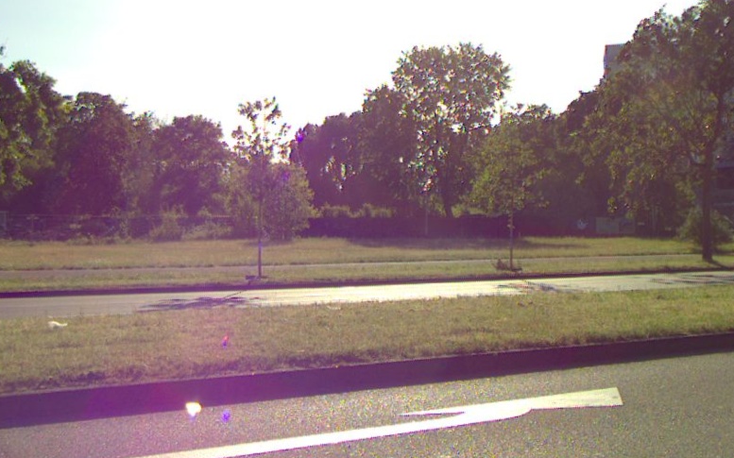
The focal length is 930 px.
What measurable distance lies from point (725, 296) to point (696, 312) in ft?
7.73

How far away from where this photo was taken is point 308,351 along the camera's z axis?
8152 millimetres

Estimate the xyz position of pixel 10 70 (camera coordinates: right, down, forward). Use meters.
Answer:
(-8.00, -3.41, 20.09)

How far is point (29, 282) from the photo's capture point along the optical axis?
67.0ft

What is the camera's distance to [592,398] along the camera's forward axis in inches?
297

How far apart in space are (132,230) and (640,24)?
1622 inches

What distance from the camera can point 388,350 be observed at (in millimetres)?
8670

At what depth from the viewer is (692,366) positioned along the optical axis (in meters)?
9.32

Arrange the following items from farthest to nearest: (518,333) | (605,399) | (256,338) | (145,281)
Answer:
1. (145,281)
2. (518,333)
3. (256,338)
4. (605,399)

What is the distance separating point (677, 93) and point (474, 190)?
10919 millimetres

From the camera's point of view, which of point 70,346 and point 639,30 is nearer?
point 70,346

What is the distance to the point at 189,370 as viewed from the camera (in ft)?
24.0

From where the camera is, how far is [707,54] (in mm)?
37105

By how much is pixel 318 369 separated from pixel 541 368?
2220 mm

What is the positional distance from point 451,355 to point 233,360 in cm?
226

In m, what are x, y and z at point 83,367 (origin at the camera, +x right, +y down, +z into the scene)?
(-2.20, 1.04, 7.03)

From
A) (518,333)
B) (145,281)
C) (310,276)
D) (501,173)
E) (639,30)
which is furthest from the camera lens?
(639,30)

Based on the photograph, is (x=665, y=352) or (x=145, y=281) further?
(x=145, y=281)

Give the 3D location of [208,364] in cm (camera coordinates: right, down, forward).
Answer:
(-132, 108, 757)

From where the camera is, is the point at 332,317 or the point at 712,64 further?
the point at 712,64

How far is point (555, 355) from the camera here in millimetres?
9664

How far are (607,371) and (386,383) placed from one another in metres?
2.22

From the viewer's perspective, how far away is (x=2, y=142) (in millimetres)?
20455
